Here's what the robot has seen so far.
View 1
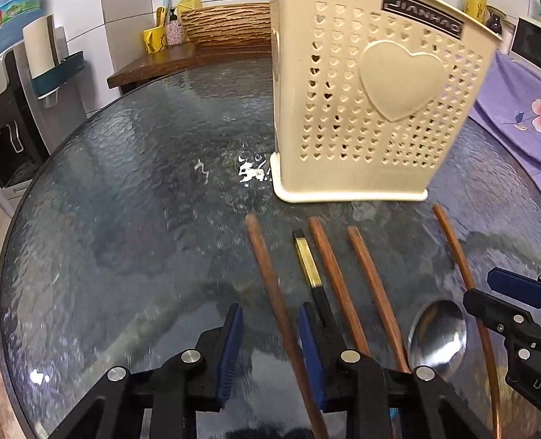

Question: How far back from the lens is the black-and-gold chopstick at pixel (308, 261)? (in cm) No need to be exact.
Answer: 14 cm

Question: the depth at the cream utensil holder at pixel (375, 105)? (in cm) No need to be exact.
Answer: 12 cm

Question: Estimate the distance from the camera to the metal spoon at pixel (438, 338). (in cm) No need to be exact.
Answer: 9 cm

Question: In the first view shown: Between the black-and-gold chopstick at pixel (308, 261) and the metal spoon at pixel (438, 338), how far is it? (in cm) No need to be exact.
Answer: 9 cm

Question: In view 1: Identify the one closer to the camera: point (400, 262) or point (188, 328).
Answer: Point (188, 328)

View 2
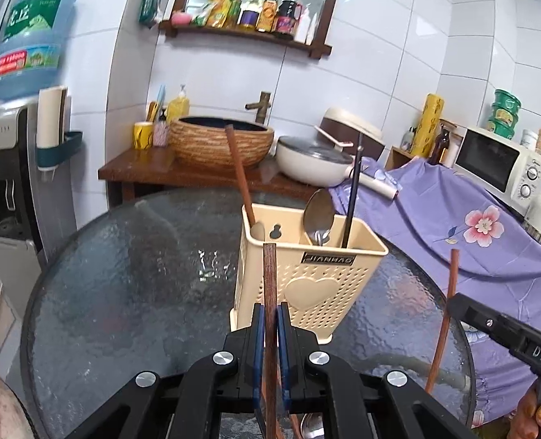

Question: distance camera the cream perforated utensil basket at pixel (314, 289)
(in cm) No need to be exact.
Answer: 23 cm

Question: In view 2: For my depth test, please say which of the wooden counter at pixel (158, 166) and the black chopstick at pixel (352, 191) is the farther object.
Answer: The wooden counter

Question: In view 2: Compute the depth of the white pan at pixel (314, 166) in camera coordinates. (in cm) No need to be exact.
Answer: 79 cm

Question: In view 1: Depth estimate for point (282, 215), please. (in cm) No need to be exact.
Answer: 17 cm

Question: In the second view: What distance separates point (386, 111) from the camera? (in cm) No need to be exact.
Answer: 115 cm

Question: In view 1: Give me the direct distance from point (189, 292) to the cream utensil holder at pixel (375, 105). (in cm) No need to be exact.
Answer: 15 cm

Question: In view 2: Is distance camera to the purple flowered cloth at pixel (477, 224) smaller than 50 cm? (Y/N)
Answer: N

